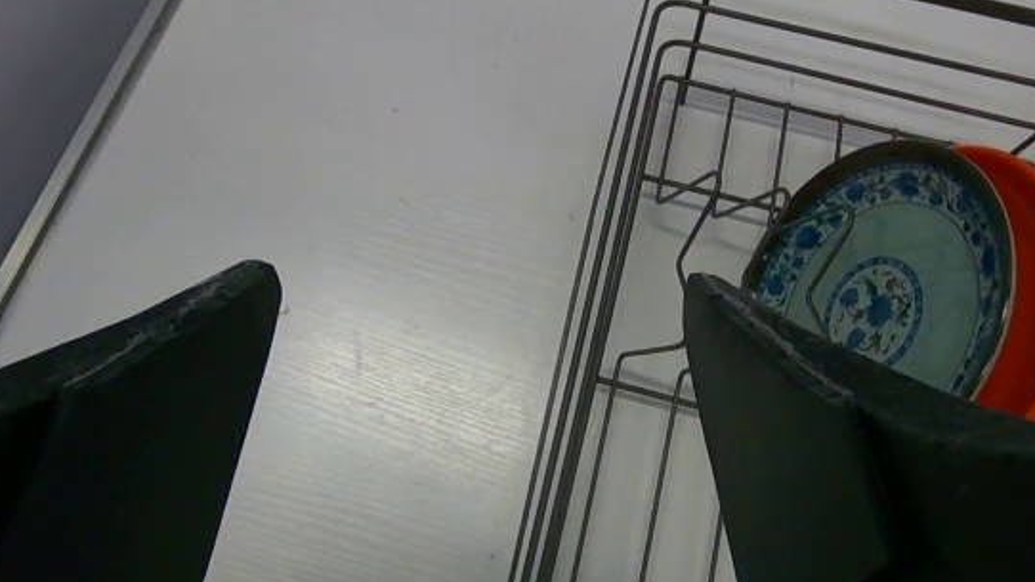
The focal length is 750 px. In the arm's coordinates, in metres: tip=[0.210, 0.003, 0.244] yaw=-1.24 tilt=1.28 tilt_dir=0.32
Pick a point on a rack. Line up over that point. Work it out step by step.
Rack: pixel (659, 119)
Going straight down, the gripper lands at: (475, 424)
Gap right in the image ≈ 0.101 m
Gap up in the image ≈ 0.170 m
Image right, in the arm's axes = (cos(yaw), sin(yaw)) = (cos(-1.24), sin(-1.24)) = (0.325, -0.946)
Image up, in the arm's axes = (-sin(yaw), cos(yaw)) = (0.946, 0.325)
Move = gap right * image right + gap up * image up = 0.101 * (0.325, -0.946) + 0.170 * (0.946, 0.325) = (0.194, -0.040) m
Goal = tip + move = (0.210, 0.003) + (0.194, -0.040) = (0.404, -0.037) m
Distance to move = sqrt(0.194^2 + (-0.040)^2) = 0.198 m
Lined up to begin with (within 0.02 m)? 0.198 >= 0.02, so no
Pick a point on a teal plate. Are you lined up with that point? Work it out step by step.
Teal plate: pixel (898, 281)
Going straight down, the gripper lands at: (475, 424)
Gap right in the image ≈ 0.175 m
Gap up in the image ≈ 0.051 m
Image right, in the arm's axes = (cos(yaw), sin(yaw)) = (cos(-1.24), sin(-1.24)) = (0.325, -0.946)
Image up, in the arm's axes = (-sin(yaw), cos(yaw)) = (0.946, 0.325)
Move = gap right * image right + gap up * image up = 0.175 * (0.325, -0.946) + 0.051 * (0.946, 0.325) = (0.105, -0.149) m
Goal = tip + move = (0.210, 0.003) + (0.105, -0.149) = (0.315, -0.146) m
Distance to move = sqrt(0.105^2 + (-0.149)^2) = 0.182 m
Lined up (within 0.02 m)? 0.182 >= 0.02, so no
